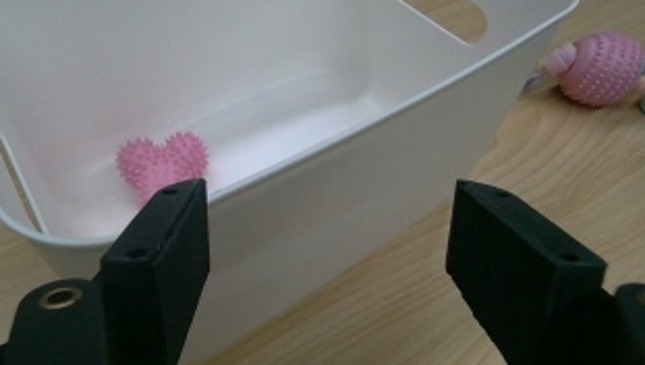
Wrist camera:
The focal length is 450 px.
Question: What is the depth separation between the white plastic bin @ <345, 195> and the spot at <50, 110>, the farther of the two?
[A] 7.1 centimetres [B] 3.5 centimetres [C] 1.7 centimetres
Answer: [A] 7.1 centimetres

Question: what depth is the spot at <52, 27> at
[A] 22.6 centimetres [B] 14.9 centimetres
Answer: [A] 22.6 centimetres

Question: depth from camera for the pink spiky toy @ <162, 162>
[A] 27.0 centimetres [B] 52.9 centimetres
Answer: [A] 27.0 centimetres

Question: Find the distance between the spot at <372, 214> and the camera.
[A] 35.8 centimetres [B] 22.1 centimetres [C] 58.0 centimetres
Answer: [B] 22.1 centimetres

